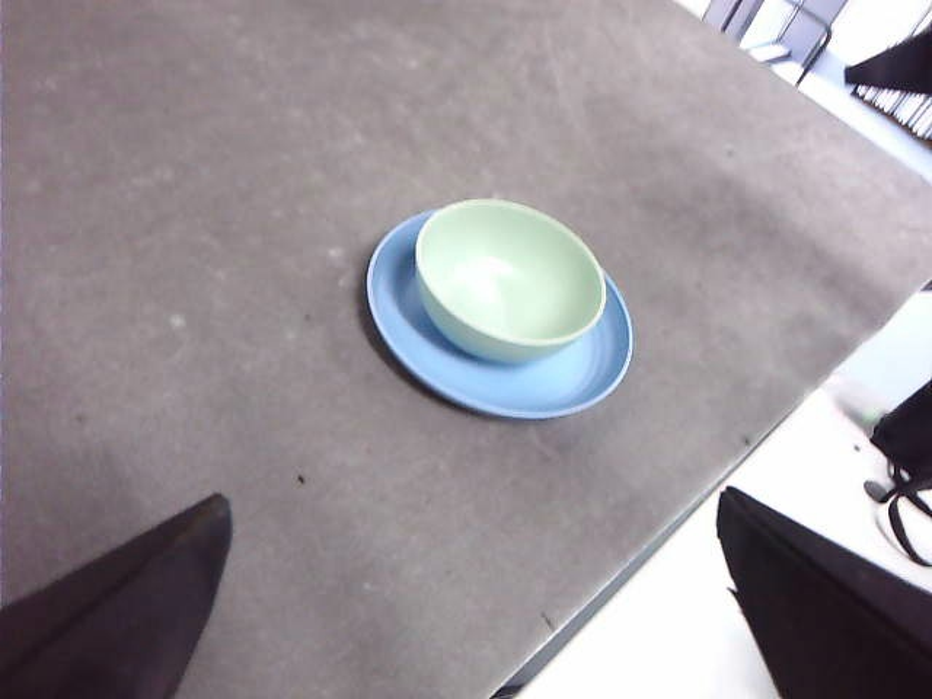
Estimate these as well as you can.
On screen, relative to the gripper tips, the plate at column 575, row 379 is higher.
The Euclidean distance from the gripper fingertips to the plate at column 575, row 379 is 0.357 meters.
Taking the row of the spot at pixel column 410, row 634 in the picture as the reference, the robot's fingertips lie above it.
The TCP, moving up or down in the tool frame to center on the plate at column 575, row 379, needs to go 0.114 meters down.
